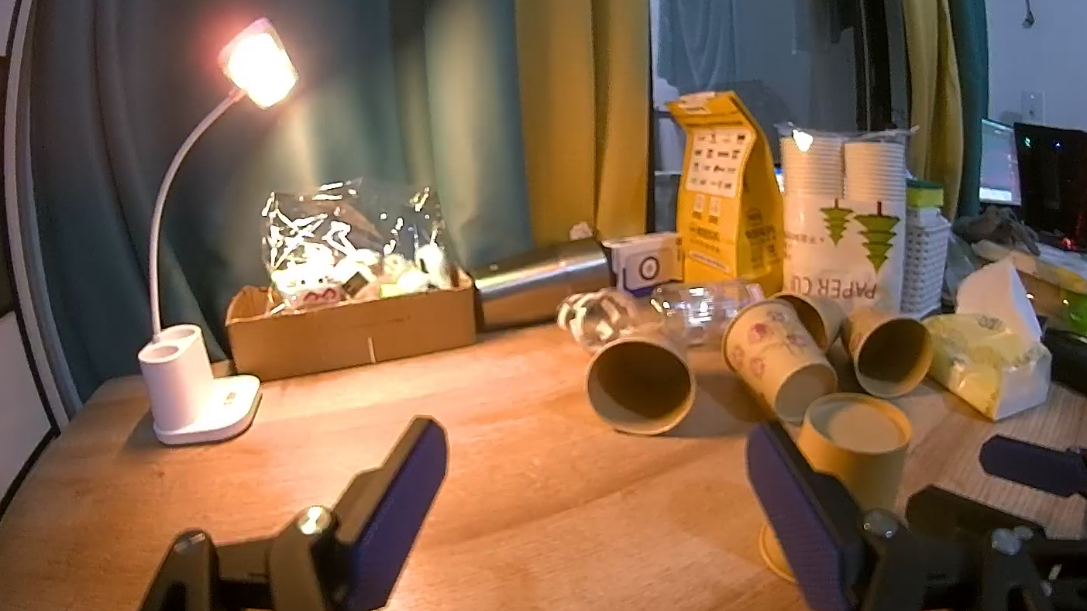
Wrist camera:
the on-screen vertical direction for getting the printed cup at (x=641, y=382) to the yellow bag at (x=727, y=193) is up
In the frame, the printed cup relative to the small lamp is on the right.
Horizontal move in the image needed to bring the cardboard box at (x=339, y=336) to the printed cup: right.
